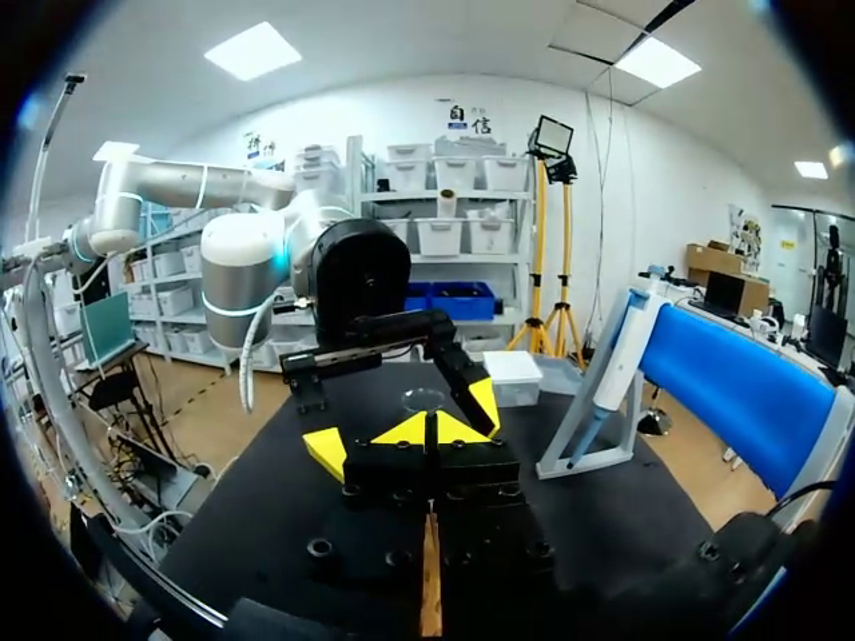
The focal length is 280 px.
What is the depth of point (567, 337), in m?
2.364
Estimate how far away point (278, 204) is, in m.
0.551
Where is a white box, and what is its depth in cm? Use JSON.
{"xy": [437, 233], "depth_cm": 165.8}
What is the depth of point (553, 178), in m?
1.786
